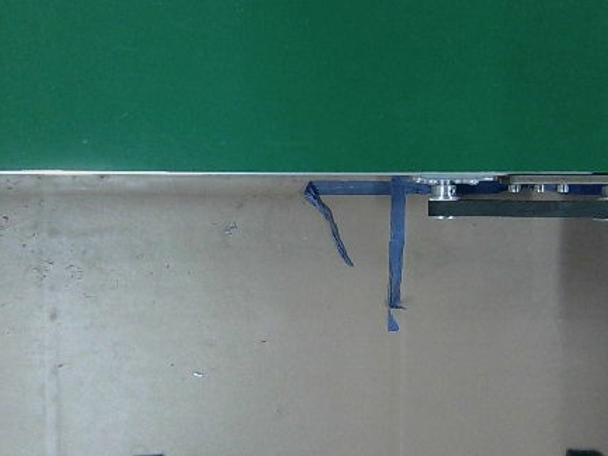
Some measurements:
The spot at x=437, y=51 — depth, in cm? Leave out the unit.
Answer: 38.2
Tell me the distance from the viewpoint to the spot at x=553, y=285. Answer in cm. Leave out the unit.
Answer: 45.5
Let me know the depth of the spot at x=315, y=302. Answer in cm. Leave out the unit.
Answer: 46.1
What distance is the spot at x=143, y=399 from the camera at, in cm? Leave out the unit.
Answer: 46.9
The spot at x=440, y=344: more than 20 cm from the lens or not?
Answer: yes
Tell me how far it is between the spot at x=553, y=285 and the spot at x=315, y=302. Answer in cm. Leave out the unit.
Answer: 16.8
